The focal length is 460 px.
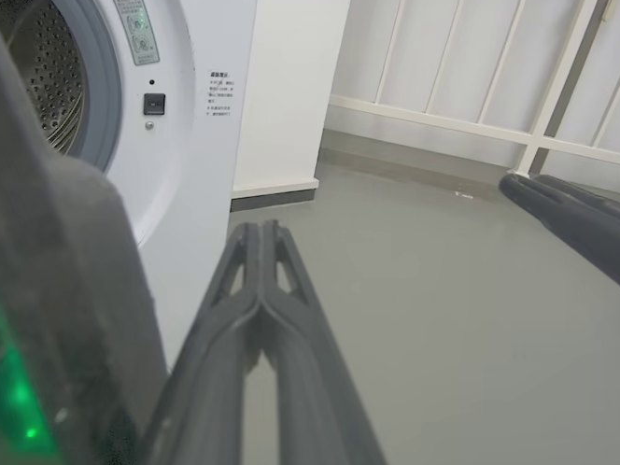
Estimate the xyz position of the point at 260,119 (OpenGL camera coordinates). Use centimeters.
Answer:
(-13.9, 30.8, -124.0)

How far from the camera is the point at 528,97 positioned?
166.8cm

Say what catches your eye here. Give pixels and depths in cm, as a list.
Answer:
- white railing (578,29): 149.9 cm

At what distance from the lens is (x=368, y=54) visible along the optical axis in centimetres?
175.5

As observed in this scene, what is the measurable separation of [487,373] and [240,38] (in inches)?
31.34

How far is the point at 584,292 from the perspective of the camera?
128.5 cm

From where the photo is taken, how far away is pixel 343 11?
1244 millimetres

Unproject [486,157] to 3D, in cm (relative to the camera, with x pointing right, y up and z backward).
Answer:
(66.8, 28.8, -180.4)

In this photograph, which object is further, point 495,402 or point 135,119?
point 495,402

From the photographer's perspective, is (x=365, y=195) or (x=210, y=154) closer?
(x=210, y=154)

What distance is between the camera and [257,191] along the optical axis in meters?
1.35

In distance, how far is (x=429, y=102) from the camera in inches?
69.41

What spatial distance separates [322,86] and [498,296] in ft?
2.41

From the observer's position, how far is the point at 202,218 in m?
0.54

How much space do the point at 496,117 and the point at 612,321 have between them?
839 mm

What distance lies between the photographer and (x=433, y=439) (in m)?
0.78

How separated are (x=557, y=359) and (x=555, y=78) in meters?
1.02

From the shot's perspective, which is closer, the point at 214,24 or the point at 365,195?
the point at 214,24
